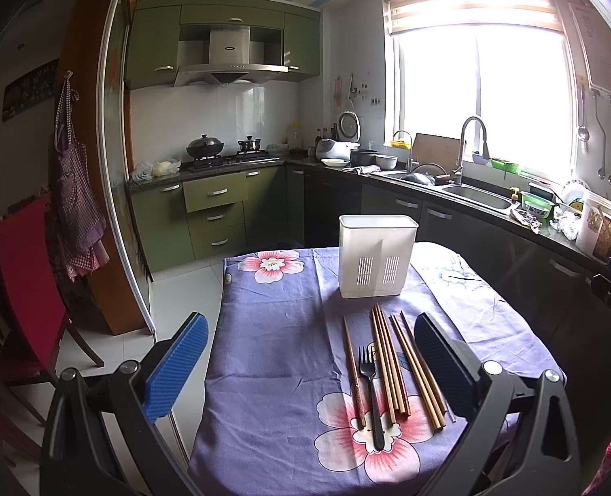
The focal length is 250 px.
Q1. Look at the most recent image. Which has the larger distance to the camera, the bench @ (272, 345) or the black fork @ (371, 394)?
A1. the bench

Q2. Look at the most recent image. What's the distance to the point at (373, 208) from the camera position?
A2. 133cm

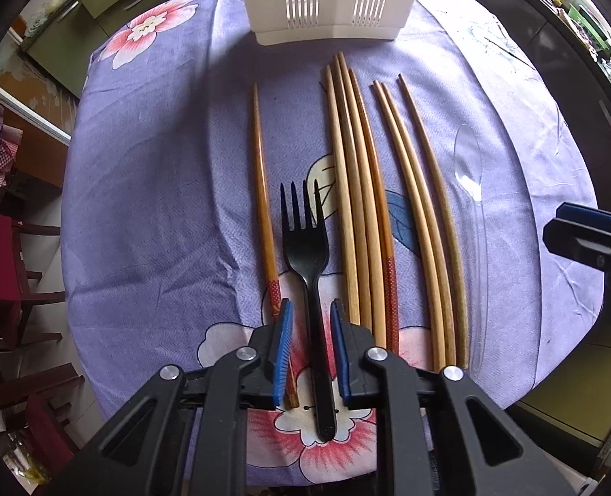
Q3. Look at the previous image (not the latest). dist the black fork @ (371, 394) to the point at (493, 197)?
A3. 129cm

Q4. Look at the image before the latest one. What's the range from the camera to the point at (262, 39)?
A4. 180cm

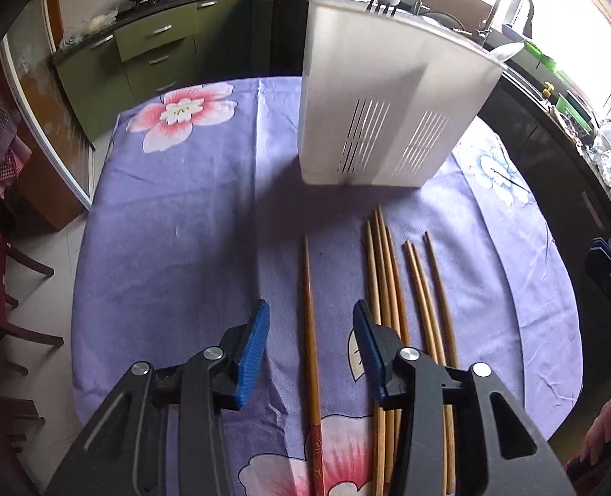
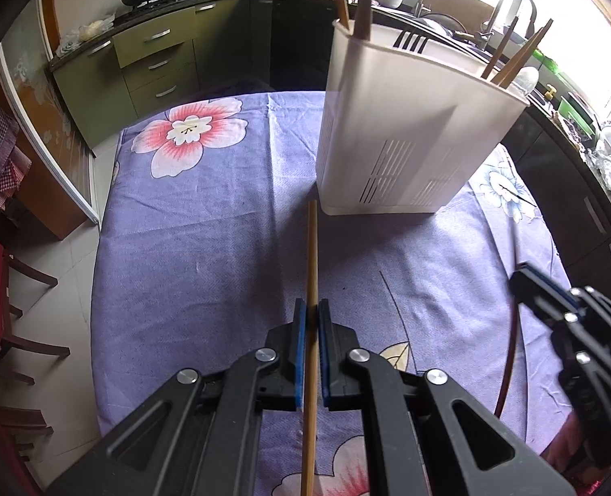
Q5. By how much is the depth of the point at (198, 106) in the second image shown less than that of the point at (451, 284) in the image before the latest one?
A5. 4cm

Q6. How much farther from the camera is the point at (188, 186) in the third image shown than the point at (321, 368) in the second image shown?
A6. 8cm

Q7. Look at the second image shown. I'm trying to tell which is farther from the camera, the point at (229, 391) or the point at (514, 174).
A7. the point at (514, 174)

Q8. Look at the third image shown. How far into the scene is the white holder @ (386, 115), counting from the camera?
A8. 15cm

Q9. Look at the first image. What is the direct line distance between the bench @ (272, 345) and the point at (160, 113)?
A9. 226cm

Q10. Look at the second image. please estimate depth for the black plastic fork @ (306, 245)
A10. 14cm

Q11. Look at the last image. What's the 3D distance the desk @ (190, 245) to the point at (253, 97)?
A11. 24cm

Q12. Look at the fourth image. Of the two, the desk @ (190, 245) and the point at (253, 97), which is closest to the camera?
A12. the desk @ (190, 245)

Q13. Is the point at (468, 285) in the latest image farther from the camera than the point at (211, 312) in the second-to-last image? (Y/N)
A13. Y

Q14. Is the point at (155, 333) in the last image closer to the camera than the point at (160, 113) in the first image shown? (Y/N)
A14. Y

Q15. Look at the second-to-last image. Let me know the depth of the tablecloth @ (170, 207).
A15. 20cm

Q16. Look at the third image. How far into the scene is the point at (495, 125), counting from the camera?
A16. 53cm

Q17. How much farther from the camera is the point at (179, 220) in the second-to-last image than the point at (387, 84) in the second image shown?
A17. 4cm

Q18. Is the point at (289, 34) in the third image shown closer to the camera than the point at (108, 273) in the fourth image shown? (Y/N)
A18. N

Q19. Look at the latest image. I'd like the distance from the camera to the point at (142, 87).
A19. 105cm

